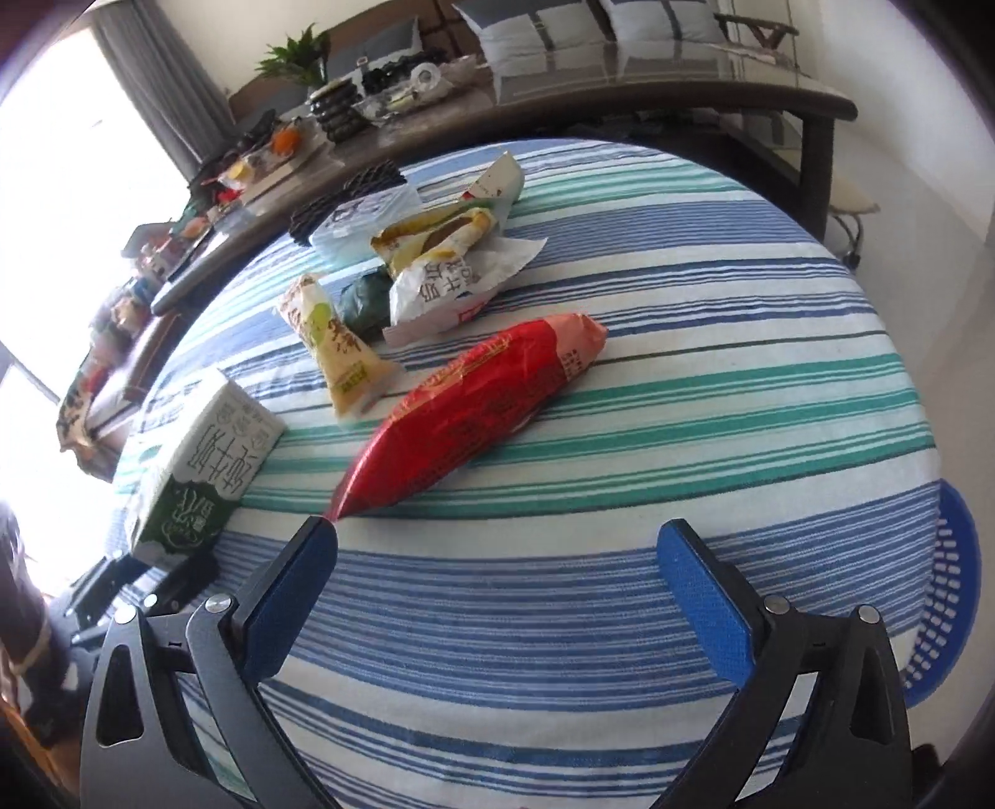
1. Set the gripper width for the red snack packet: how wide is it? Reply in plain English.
The width across the red snack packet works out to 3.3 cm.
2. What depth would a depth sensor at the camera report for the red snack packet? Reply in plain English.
From the viewpoint of this photo, the red snack packet is 13.0 cm away.
